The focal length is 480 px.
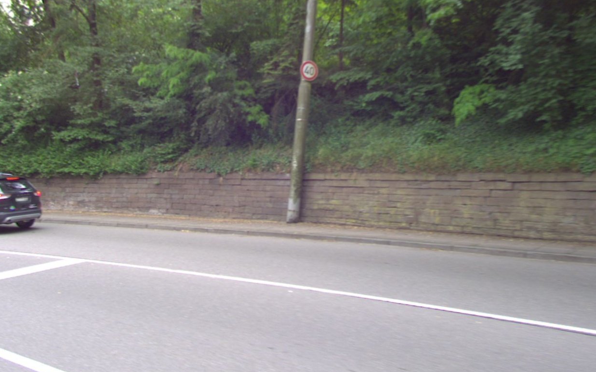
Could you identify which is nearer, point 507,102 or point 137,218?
point 507,102

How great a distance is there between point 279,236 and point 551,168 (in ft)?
21.3

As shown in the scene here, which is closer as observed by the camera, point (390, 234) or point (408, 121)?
point (390, 234)

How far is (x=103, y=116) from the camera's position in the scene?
19.3 meters

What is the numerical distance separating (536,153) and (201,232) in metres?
8.61

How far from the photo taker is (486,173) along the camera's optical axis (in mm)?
12527

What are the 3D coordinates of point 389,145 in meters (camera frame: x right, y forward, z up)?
(2.64, 14.39, 1.15)

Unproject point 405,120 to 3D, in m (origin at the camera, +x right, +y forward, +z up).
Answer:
(3.30, 15.29, 1.96)

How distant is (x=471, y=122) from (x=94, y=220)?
11967 millimetres

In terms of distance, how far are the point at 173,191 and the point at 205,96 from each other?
12.0ft

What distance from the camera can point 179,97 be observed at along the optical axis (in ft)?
64.3

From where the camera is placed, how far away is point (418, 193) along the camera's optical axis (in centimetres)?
1347

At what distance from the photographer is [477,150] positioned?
42.8 feet

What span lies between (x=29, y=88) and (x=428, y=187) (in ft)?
55.1

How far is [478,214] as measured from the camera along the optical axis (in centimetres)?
1254

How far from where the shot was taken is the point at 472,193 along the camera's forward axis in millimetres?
12653

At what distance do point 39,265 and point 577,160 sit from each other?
11513 mm

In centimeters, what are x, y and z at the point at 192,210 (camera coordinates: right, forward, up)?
(-380, 1705, -84)

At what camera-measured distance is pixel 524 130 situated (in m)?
12.9

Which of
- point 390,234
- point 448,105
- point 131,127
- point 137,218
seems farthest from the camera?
point 131,127

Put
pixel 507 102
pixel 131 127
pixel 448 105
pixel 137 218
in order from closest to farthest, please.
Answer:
1. pixel 507 102
2. pixel 448 105
3. pixel 137 218
4. pixel 131 127

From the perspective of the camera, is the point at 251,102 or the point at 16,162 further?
the point at 16,162

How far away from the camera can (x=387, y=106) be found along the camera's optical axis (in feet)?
51.1
